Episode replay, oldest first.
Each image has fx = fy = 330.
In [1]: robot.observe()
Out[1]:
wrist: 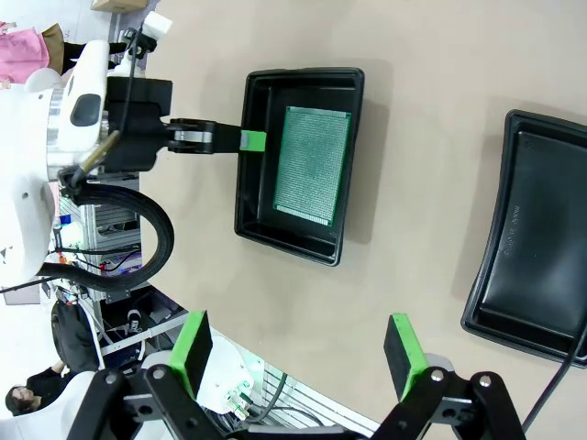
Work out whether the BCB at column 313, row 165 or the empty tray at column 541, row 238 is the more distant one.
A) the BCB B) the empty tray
A
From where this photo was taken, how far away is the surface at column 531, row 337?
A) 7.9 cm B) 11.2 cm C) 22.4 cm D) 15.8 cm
C
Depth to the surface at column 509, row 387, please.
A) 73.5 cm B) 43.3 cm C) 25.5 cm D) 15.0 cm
C
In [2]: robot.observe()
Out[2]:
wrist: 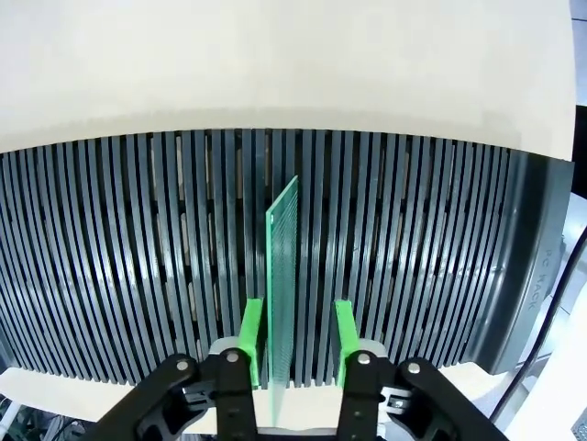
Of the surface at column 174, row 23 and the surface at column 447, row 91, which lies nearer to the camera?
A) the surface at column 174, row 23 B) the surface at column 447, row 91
A
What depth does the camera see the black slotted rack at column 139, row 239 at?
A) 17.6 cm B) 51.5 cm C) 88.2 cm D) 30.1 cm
A
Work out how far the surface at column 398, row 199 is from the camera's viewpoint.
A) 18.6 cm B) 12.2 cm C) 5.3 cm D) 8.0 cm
A
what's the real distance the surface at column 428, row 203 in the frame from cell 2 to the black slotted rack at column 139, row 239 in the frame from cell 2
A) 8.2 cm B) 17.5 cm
B
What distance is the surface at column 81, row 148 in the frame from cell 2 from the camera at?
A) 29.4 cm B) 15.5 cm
B
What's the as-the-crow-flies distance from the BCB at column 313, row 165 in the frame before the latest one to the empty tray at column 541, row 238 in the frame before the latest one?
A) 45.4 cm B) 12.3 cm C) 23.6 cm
C
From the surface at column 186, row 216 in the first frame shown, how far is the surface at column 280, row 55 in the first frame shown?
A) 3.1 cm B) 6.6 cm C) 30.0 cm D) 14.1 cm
C
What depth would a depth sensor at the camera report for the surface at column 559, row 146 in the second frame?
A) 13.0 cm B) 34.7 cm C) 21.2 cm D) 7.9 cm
C
